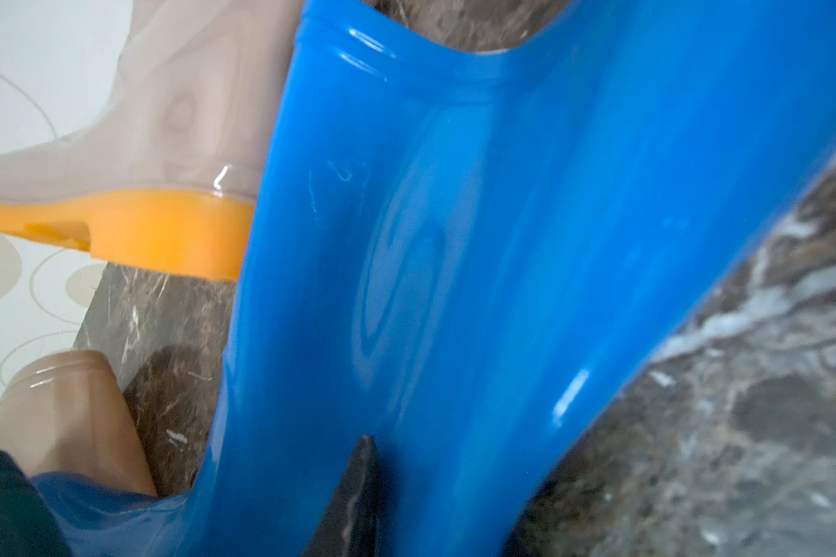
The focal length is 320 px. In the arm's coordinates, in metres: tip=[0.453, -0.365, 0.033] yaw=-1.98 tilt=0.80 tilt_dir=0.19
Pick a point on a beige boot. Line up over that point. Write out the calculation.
Beige boot: at (62, 425)
Going straight down, the gripper lands at: (437, 435)
Gap right in the picture ≈ -0.247 m
Gap up in the picture ≈ -0.021 m, after correcting for the viewing angle (in raw pixels, the point is above the landing spot)
Picture right, in the arm's axes = (cos(yaw), sin(yaw)) = (cos(-1.98), sin(-1.98)) = (-0.398, -0.917)
Picture up, in the arm's axes = (-sin(yaw), cos(yaw)) = (0.917, -0.398)
Move = gap right · picture right + gap up · picture up = -0.247 · (-0.398, -0.917) + (-0.021) · (0.917, -0.398) = (0.079, 0.235) m
Target = tip + move = (0.453, -0.365) + (0.079, 0.235) = (0.532, -0.130) m
Distance to move = √(0.079² + 0.235²) = 0.248 m
Lined up before the move (within 0.02 m)? 0.248 ≥ 0.02, so no
